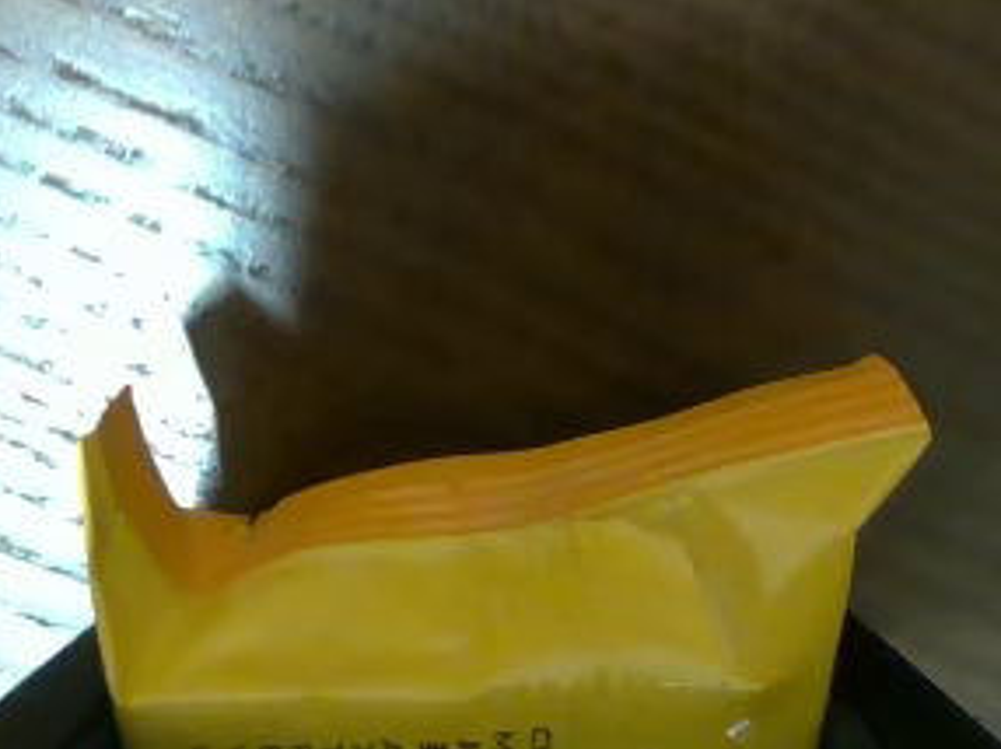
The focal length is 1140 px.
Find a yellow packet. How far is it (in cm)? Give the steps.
Pixel: (481, 663)
Edge pixels: (103, 643), (840, 608)
Apparent span = sqrt((840 - 103)^2 + (643 - 608)^2) = 738 px
Actual span: about 4.7 cm
Depth = focal length * actual span / apparent span = 1140 * 4.7 / 738 = 7.3 cm
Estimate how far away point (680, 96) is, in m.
0.086
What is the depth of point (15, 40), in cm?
8.6
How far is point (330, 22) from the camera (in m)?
0.085
